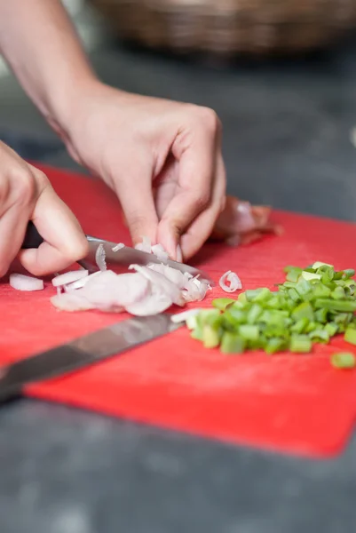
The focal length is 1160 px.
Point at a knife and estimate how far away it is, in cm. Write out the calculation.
Pixel: (115, 257)
Endpoints: (25, 235), (213, 282)
Size in the image = √((213 - 25)² + (282 - 235)²) = 194 px
Actual size ≈ 11.5 cm
Distance from the camera = focal length · actual size / size in the image = 1160 · 11.5 / 194 = 68.8 cm
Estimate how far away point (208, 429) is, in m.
0.530
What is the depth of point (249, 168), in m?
1.030
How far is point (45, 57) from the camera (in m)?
0.819
